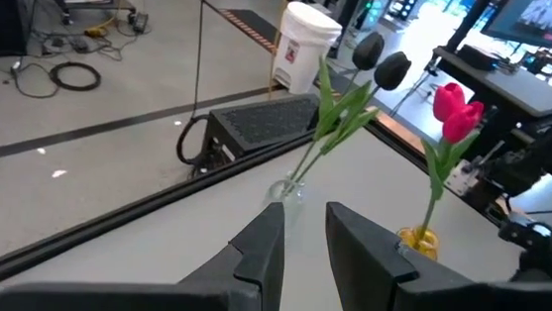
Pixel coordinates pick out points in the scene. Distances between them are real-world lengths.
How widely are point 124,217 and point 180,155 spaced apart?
1.218 metres

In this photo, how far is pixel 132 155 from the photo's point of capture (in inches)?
66.86

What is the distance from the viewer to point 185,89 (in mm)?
2306

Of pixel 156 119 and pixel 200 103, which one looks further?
pixel 200 103

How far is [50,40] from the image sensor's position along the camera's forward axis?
2248 mm

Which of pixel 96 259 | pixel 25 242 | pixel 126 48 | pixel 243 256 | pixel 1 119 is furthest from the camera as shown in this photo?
pixel 126 48

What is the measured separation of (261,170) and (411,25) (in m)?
5.497

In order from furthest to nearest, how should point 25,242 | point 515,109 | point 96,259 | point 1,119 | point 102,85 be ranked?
point 102,85, point 1,119, point 25,242, point 515,109, point 96,259

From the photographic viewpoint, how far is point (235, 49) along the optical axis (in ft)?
9.966

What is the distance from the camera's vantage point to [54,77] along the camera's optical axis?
77.83 inches

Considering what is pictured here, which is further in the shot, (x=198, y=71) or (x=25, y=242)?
(x=198, y=71)

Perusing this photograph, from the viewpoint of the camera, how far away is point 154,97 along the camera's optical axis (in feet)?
6.992

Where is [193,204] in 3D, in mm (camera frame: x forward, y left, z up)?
(513, 132, -79)

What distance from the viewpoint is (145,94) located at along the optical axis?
2122 mm

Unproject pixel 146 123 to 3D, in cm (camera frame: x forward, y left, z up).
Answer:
(191.7, 77.4, 19.1)

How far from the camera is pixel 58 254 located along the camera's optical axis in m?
0.390

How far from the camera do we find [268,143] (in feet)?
3.843

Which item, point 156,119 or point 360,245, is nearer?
point 360,245

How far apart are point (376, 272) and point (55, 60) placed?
2587 mm

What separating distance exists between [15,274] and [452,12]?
18.792ft

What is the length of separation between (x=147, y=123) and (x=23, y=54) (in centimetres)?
95.6

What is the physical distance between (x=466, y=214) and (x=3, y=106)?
2.134m

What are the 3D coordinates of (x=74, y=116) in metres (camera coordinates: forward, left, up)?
(1.791, 1.126, 0.218)
